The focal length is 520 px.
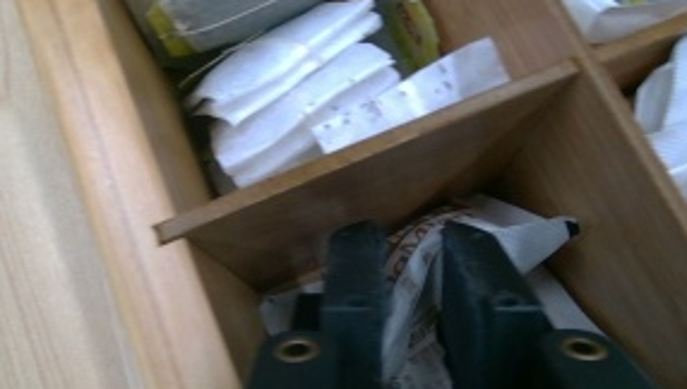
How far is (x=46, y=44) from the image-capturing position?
3.47 inches

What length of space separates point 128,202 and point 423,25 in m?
0.079

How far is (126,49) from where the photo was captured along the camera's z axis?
9.5cm

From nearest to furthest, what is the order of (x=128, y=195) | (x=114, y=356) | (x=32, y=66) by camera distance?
(x=128, y=195) < (x=114, y=356) < (x=32, y=66)

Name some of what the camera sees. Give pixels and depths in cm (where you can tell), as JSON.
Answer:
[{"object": "divider", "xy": [363, 176], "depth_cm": 8.6}, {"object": "white printed packet", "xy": [423, 337]}]

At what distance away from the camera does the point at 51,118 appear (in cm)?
16.7

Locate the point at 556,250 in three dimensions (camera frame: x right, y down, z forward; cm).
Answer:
(4.0, 1.1, 9.5)

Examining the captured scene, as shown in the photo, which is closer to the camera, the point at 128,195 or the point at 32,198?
the point at 128,195

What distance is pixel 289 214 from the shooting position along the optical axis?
8.7cm

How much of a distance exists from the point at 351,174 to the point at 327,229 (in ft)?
0.039

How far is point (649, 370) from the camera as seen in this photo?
9.2 centimetres

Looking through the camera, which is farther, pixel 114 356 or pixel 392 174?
pixel 114 356

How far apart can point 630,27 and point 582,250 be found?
1.55 inches

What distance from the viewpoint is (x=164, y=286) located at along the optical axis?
0.075 meters

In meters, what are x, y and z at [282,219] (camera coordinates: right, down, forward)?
(-0.010, 0.004, 0.088)

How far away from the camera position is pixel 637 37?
0.278 ft

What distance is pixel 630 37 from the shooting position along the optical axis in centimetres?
8.5

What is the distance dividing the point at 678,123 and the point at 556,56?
2.6cm
